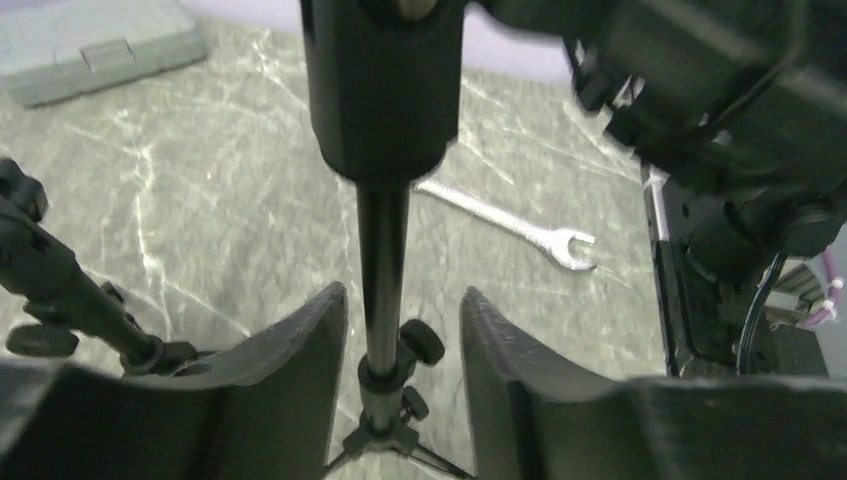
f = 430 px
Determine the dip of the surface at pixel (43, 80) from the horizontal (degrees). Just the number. 89
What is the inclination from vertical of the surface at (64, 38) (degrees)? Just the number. 88
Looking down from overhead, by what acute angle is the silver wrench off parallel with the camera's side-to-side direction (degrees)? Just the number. 21
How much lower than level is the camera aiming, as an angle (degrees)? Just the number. 54
